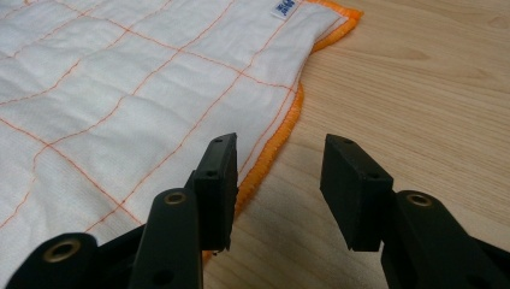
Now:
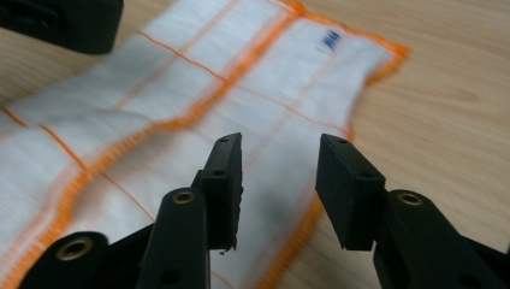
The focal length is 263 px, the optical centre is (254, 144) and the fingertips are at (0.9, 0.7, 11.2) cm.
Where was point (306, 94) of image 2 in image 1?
[257, 58]
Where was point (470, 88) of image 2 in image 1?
[421, 48]
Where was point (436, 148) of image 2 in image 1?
[385, 105]
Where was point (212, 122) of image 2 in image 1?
[159, 87]
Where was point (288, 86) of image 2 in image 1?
[239, 51]
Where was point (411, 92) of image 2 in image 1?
[362, 52]
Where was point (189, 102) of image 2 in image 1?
[134, 69]
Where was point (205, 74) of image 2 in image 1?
[154, 43]
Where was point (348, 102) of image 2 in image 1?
[298, 64]
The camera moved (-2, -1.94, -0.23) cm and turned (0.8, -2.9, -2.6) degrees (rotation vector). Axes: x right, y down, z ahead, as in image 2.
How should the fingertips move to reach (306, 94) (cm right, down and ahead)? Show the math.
Match in image 1: (257, 58)
Lens distortion: small
Without the rotation = (257, 58) rotated by (-0.8, 2.9, 2.6) degrees = (274, 62)
Shift in x = 274 - 306 = -32 px
Pixels from centre = 274 - 254 = 20 px
Depth = (focal length * move right - pixels from centre * move ahead) / shift = (263 * (-2) - 20 * (-0.23)) / (-32) = (-526 - (-4.6)) / (-32) = -521.4 / (-32) = 16.3 cm
Right of the camera = (x - centre x) * depth / focal length = (306 - 254) * 16.3 / 263 = 3.2 cm
Down from the camera = (y - centre y) * depth / focal length = (94 - 144) * 16.3 / 263 = -3.1 cm
From the fingertips = (right, down, depth) - fingertips = (3.2, -3.1, 16.3) - (0.9, 0.7, 11.2) = (2.3, -3.8, 5.1) cm
If I closed now, would that point be between the fingertips? no
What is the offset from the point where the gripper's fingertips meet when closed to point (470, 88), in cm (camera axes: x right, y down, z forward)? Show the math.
Match in image 1: (421, 48)
Lens distortion: small
Without the rotation = (421, 48) rotated by (-0.8, 2.9, 2.6) degrees = (444, 57)
Shift in y = 57 - 88 = -31 px
Pixels from centre = 57 - 144 = -87 px
Depth = (focal length * move down - pixels from centre * move ahead) / shift = (263 * (-1.94) - (-87) * (-0.23)) / (-31) = (-510.22 - 20.01) / (-31) = -530.23 / (-31) = 17.1 cm
Right of the camera ~ 14.3 cm
Down from the camera ~ -3.7 cm
From the fingertips = (right, down, depth) - fingertips = (14.3, -3.7, 17.1) - (0.9, 0.7, 11.2) = (13.4, -4.4, 5.9) cm
If I closed now, would that point be between the fingertips? no
